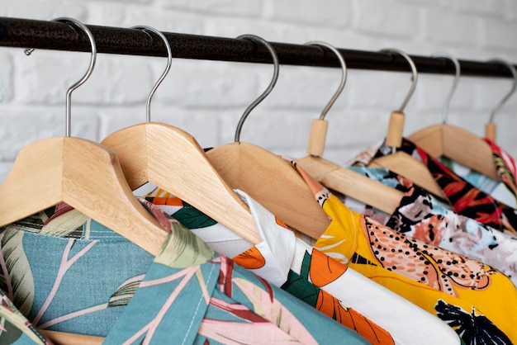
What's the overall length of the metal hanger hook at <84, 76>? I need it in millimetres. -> 106 mm.
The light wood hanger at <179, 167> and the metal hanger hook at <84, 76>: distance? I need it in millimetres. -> 124 mm.
